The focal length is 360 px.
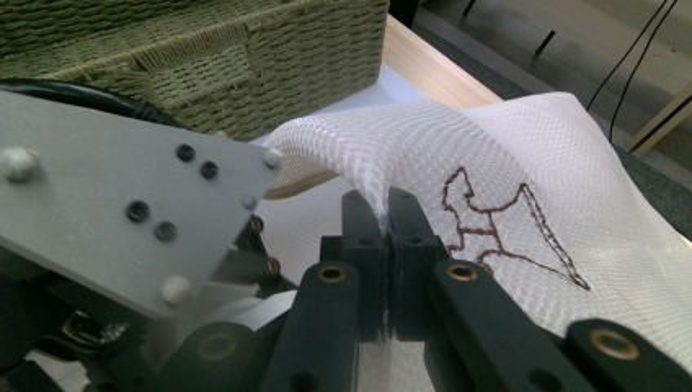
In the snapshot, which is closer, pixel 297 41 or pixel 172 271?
pixel 172 271

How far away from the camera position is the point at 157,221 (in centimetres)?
8.9

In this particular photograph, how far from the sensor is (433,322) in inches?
3.03

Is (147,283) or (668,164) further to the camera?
(668,164)

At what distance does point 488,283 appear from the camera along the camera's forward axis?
0.069 m

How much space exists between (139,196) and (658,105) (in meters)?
1.578

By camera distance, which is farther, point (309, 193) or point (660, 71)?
point (660, 71)

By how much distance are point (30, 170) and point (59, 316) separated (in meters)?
0.051

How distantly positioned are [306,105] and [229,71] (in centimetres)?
9.6

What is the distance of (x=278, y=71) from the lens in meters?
0.323

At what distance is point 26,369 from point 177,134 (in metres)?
0.076

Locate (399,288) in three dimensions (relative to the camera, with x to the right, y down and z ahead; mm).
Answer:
(12, 21, 80)

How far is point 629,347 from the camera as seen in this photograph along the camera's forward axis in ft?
0.180

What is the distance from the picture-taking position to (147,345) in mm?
116

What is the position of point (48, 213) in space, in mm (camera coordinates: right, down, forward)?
(-64, 4, 76)

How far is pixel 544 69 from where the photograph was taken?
1471 mm

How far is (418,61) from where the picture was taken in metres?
0.476

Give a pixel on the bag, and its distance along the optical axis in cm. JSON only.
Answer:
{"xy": [203, 49], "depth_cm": 27.0}
